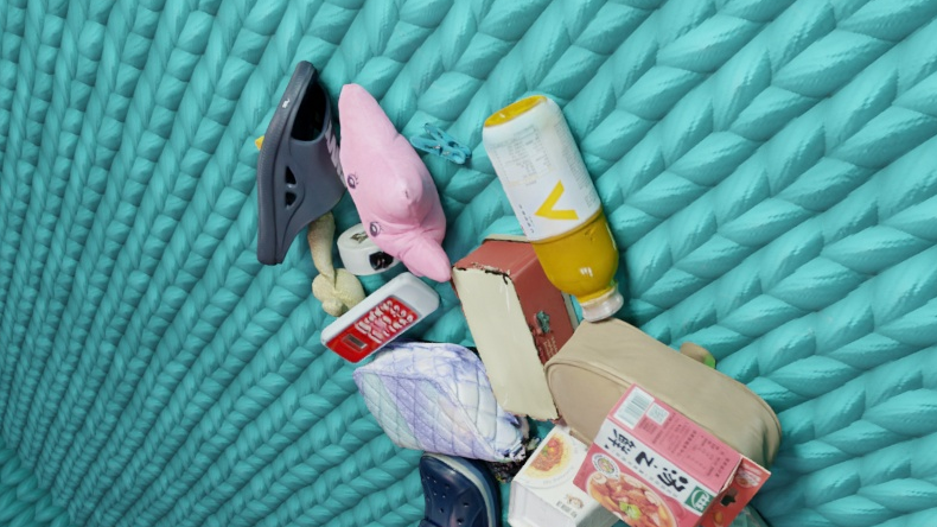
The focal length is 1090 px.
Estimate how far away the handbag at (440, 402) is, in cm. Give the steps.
Edge pixels: (363, 397), (526, 422)
True size parallel to the image plane ≈ 17.8 cm
Size in the image = √((526 − 363)² + (422 − 397)²) = 165 px
Distance from the camera = focal length × true size ÷ size in the image = 1090 × 17.8 ÷ 165 = 117.6 cm
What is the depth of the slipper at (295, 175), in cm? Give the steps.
Edge pixels: (308, 62), (268, 264)
True size parallel to the image plane ≈ 20.6 cm
Size in the image = √((308 − 268)² + (264 − 62)²) = 206 px
Distance from the camera = focal length × true size ÷ size in the image = 1090 × 20.6 ÷ 206 = 109.0 cm
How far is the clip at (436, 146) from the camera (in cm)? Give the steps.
Edge pixels: (420, 133), (468, 161)
True size parallel to the image plane ≈ 5.0 cm
Size in the image = √((468 − 420)² + (161 − 133)²) = 56 px
Distance from the camera = focal length × true size ÷ size in the image = 1090 × 5.0 ÷ 56 = 97.3 cm
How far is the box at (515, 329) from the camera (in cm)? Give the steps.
Edge pixels: (489, 237), (557, 422)
True size parallel to the image plane ≈ 18.4 cm
Size in the image = √((557 − 489)² + (422 − 237)²) = 197 px
Distance from the camera = focal length × true size ÷ size in the image = 1090 × 18.4 ÷ 197 = 101.8 cm
